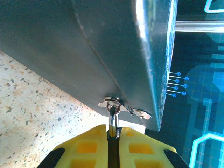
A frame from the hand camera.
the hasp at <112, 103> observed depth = 0.095 metres
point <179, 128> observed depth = 0.613 metres
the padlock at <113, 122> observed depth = 0.083 metres
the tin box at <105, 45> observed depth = 0.049 metres
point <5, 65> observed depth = 0.078 metres
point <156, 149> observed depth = 0.062 metres
